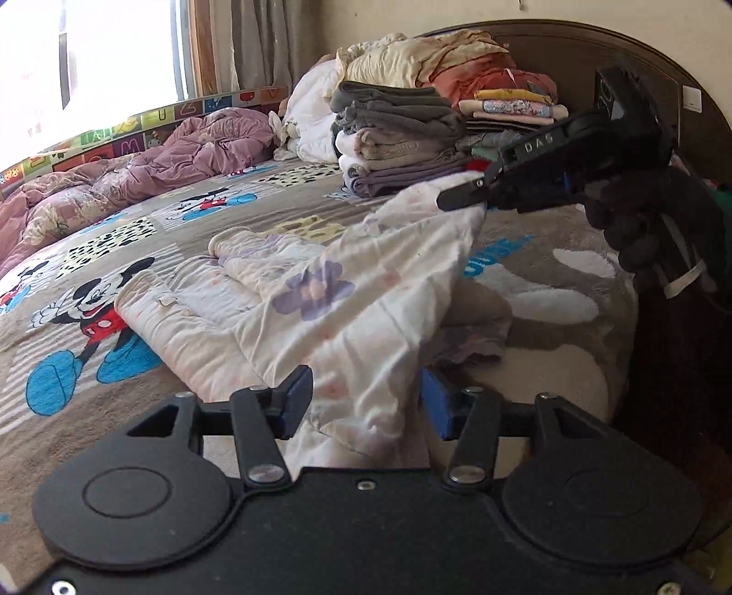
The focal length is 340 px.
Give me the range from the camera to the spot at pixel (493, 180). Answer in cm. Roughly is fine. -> 22 centimetres
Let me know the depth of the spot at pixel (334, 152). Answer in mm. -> 1034 millimetres
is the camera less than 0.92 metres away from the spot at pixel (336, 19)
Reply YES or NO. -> NO
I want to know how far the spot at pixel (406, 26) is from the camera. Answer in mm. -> 1321 millimetres
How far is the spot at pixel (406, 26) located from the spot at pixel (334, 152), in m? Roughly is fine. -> 0.99 metres
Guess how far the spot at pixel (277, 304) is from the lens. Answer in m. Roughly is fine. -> 0.22 metres
